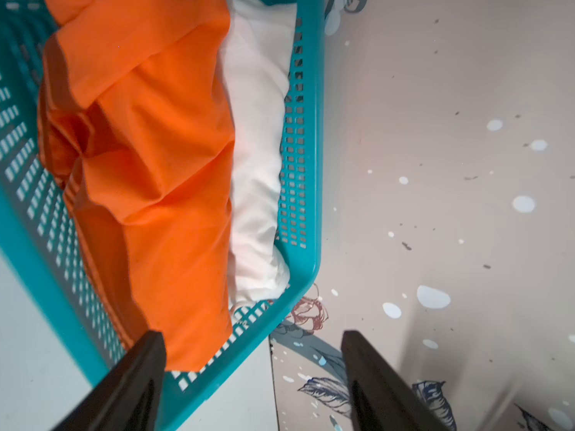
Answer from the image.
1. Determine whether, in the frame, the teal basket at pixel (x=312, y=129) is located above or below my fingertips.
Above
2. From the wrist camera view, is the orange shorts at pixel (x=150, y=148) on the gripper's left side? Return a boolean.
True
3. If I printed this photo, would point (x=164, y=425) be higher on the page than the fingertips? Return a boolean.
False
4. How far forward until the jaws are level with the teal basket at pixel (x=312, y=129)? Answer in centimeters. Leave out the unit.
20.5
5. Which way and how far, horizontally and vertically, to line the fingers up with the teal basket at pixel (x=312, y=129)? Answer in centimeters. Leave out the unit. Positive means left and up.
(-5.8, 2.4)
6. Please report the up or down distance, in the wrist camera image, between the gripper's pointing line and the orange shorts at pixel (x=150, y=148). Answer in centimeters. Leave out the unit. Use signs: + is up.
3.7
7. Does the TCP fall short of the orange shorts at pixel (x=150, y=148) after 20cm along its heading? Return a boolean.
False
